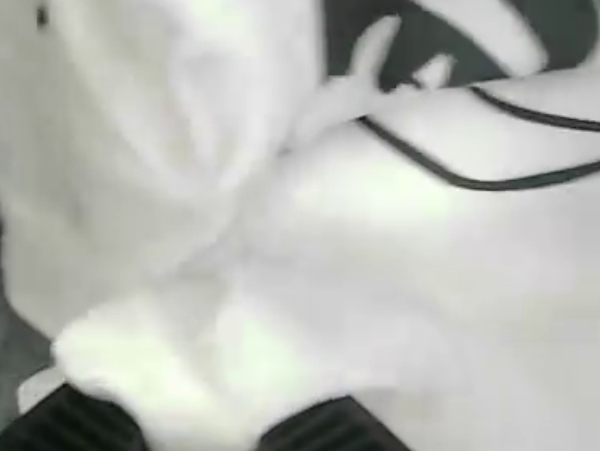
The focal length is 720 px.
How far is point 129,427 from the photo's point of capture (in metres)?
0.103

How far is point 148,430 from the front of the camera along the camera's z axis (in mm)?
106

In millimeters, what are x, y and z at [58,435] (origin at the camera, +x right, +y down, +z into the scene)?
(-33, 29, 97)

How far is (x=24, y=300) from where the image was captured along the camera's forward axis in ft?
0.542

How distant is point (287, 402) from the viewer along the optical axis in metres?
0.111

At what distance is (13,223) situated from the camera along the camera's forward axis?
0.155 metres

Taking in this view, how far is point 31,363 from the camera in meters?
0.173

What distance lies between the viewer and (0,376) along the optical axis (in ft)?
0.569

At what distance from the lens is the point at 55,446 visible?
9.5 cm

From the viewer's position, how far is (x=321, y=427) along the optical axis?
10.5 centimetres
